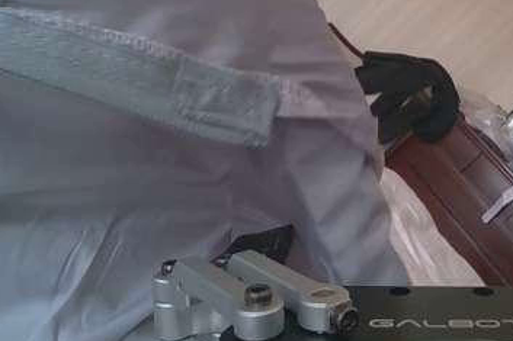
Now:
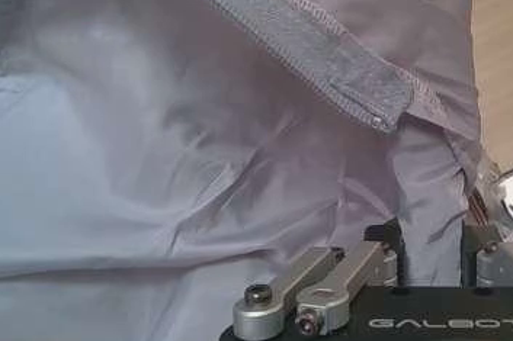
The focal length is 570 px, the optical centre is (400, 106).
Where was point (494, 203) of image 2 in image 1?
[509, 145]
